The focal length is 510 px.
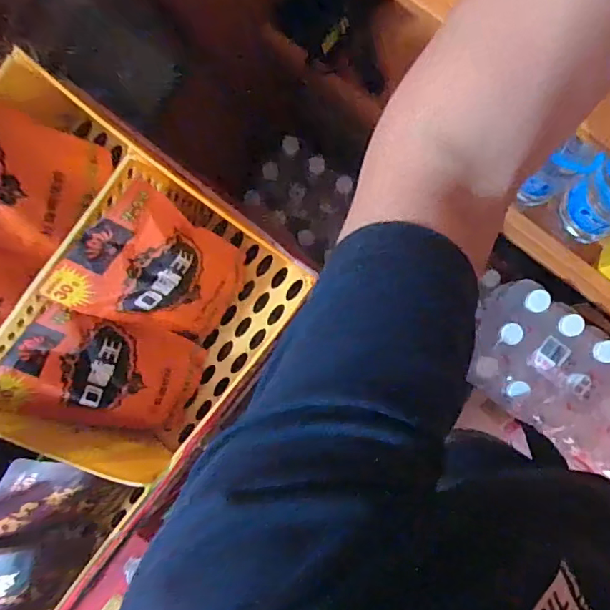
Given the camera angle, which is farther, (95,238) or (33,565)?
(33,565)

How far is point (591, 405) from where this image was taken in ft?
2.31

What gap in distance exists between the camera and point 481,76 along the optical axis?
22.2 centimetres

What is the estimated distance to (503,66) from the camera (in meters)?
0.22

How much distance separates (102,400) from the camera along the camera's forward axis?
59.6 cm

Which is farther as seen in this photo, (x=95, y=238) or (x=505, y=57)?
(x=95, y=238)

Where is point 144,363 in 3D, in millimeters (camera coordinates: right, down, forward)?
(-188, 74, 618)

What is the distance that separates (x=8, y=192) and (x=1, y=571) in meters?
0.42

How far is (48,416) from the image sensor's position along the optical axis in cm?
56.6

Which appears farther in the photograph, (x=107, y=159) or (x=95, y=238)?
(x=107, y=159)

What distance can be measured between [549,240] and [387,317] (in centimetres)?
62.8

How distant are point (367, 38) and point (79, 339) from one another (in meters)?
0.57

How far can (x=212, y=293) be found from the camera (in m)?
0.61

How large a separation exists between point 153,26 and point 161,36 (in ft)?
0.07

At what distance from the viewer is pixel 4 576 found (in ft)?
1.93

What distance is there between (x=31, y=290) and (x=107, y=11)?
1.258 feet

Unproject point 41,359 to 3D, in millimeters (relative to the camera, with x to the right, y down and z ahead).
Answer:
(-270, 61, 552)

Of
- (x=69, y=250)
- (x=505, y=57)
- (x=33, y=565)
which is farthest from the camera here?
(x=33, y=565)

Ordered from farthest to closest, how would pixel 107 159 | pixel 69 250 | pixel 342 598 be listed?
pixel 107 159
pixel 69 250
pixel 342 598

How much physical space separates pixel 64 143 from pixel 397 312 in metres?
0.45

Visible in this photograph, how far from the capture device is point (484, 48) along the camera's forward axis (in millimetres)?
222

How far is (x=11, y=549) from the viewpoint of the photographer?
0.58m

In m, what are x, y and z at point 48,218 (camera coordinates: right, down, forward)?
(-0.242, -0.078, 0.527)
